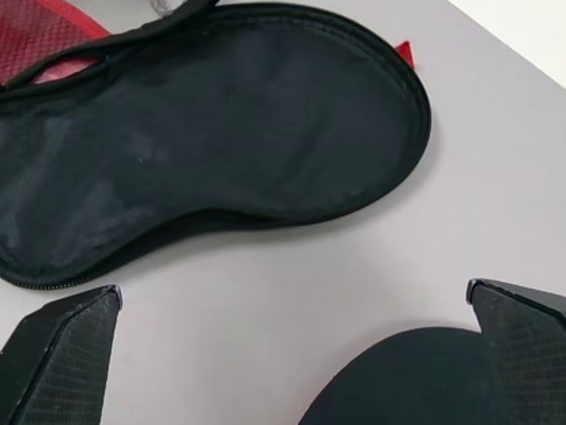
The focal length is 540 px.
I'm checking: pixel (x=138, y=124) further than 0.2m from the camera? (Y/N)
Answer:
Y
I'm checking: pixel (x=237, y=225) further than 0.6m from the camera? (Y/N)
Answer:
N
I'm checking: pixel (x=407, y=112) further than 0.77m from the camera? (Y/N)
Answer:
N
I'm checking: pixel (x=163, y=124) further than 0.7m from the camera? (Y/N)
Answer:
N
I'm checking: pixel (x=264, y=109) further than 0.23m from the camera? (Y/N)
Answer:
Y
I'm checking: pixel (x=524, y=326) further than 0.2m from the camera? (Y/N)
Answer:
N
